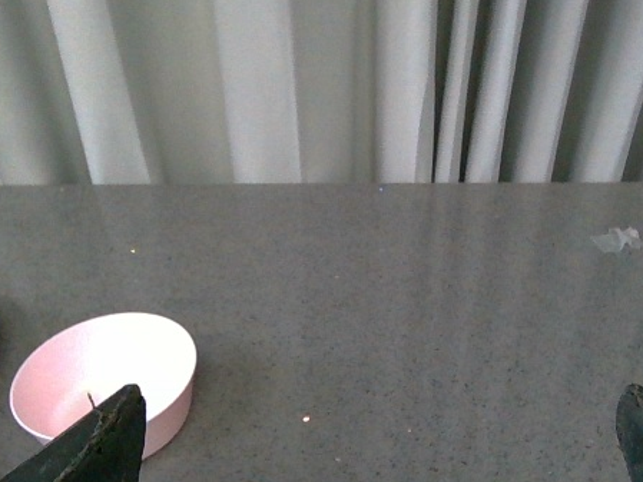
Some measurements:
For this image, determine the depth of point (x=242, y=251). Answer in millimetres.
approx. 593 mm

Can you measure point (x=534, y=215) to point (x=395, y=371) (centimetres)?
approx. 31.8 cm

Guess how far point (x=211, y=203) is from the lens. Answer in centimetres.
approx. 69.0 cm

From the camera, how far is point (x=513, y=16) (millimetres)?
approx. 589 mm

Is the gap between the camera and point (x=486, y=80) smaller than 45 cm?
nope

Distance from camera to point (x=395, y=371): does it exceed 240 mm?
yep

